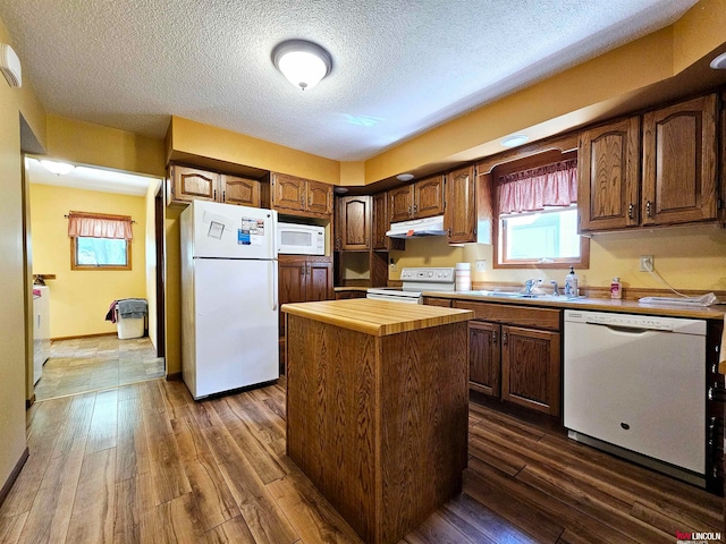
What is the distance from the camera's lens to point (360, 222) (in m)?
3.98

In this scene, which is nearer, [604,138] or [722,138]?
[722,138]

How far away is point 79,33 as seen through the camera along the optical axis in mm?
1716

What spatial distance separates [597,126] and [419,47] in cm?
137

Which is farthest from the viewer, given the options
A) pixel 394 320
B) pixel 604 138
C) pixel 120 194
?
pixel 120 194

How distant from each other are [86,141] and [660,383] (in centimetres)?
469

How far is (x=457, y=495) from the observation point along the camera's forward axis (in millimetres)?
1513

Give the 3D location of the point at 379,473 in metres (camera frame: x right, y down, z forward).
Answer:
(0.07, 0.81, 1.20)

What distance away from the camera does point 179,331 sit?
3191mm

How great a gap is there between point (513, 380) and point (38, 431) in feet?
11.5

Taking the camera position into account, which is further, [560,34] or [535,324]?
[535,324]

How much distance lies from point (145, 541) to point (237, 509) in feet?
1.18

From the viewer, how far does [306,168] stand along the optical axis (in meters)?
3.53

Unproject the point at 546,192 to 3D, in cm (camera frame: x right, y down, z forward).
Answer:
(163, -71, 264)

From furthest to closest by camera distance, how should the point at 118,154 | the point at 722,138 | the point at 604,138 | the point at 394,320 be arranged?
the point at 118,154, the point at 604,138, the point at 722,138, the point at 394,320

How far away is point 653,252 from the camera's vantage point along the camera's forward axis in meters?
2.10

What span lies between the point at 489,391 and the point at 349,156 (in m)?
2.95

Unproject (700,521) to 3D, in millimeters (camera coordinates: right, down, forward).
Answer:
(1512, 1120, 1332)

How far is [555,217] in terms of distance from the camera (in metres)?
2.67

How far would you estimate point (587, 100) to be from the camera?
1883 mm

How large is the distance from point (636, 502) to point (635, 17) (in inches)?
97.2

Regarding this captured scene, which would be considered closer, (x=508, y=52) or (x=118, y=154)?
(x=508, y=52)

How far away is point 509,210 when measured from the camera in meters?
2.92
